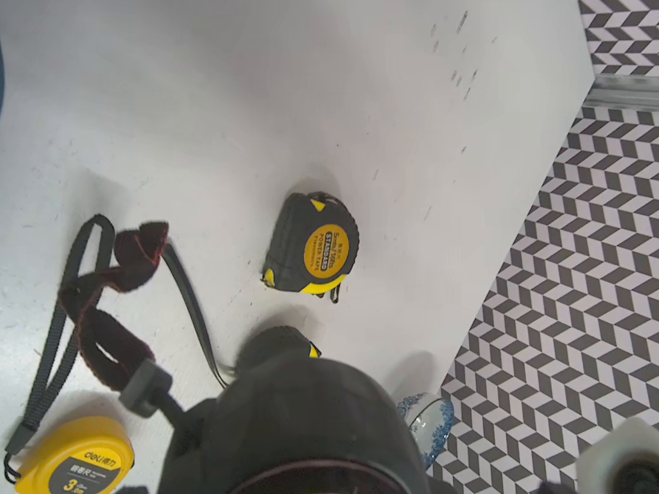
How far ahead, along the approach direction, is the tape measure labelled STANDARD at pixel (311, 243) from the gripper fingers in meters? Answer in JSON.

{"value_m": 0.239}

How far to the side of the end effector does the tape measure labelled STANDARD at pixel (311, 243) lie in meters? Answer in JSON. Count right as positive.

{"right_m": -0.003}

